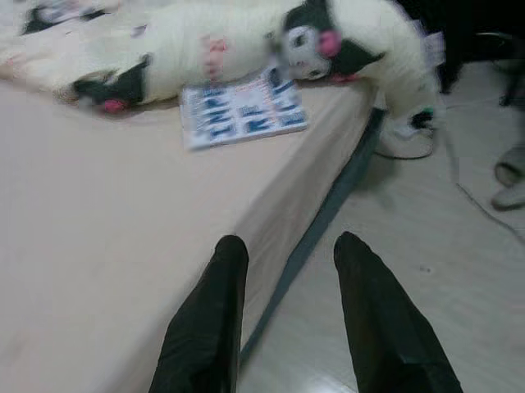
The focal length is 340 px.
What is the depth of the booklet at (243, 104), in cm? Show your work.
Physical size ≈ 20.1 cm
Edges: (181, 117), (300, 94)
Apparent size = sqrt((300 - 181)^2 + (117 - 94)^2) = 121 px
Depth = focal length * physical size / apparent size = 340 * 20.1 / 121 = 56.5 cm
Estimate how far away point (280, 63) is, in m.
0.585
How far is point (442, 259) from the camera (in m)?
0.901
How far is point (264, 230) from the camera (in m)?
0.459
